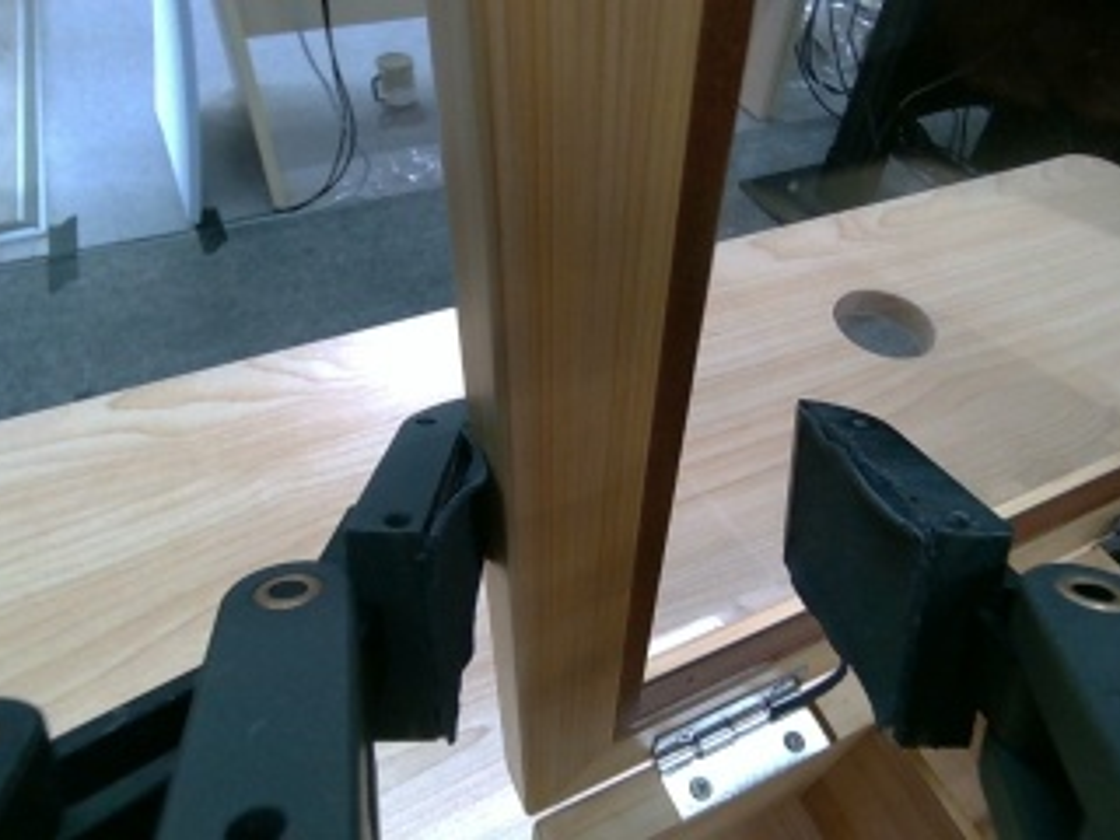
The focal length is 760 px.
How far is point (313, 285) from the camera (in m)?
1.374
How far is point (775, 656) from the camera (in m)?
0.169
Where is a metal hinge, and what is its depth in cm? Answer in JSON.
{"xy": [729, 747], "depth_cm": 16.2}
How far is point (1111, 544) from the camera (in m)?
0.202
